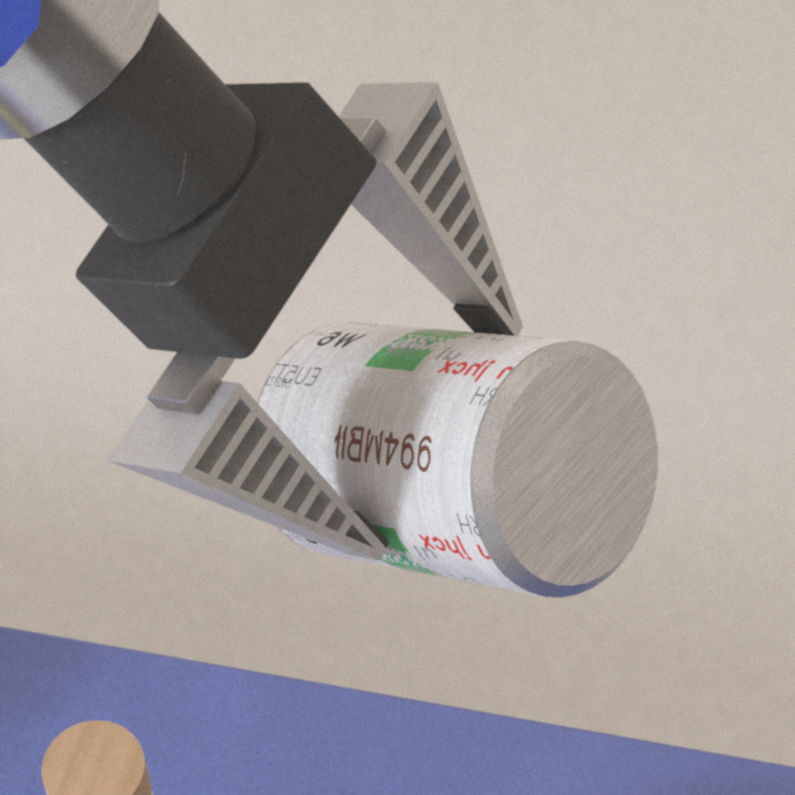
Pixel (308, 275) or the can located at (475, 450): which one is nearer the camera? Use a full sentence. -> Between the can located at (475, 450) and pixel (308, 275), the nearer to the camera turns out to be the can located at (475, 450).
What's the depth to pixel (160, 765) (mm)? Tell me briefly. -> The camera sees pixel (160, 765) at a depth of 1019 millimeters.
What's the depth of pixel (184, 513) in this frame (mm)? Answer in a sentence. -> The distance from the camera to pixel (184, 513) comes out to 2143 millimeters.
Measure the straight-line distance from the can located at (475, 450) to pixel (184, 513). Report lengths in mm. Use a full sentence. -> The Euclidean distance from the can located at (475, 450) to pixel (184, 513) measures 1428 millimeters.
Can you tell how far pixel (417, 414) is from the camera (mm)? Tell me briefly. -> Measured from the camera, pixel (417, 414) is 753 millimeters away.
